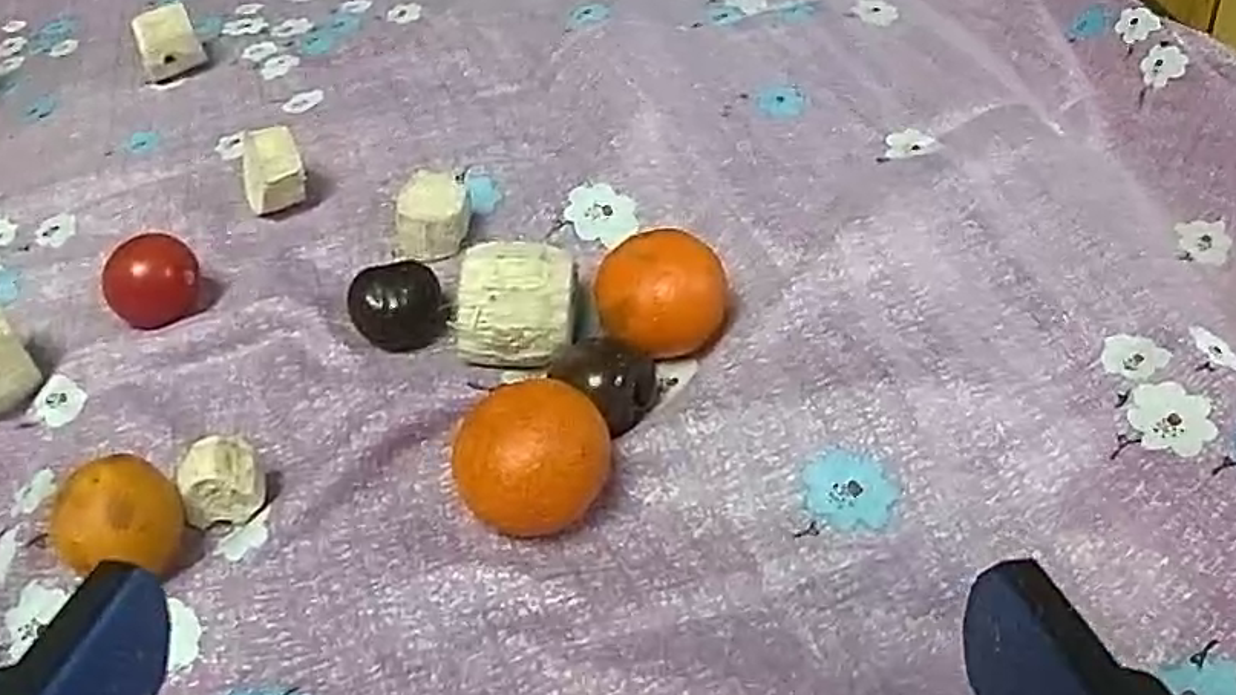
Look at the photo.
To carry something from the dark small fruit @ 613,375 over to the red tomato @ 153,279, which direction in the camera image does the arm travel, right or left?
left
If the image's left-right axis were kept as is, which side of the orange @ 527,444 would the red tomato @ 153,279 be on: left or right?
left
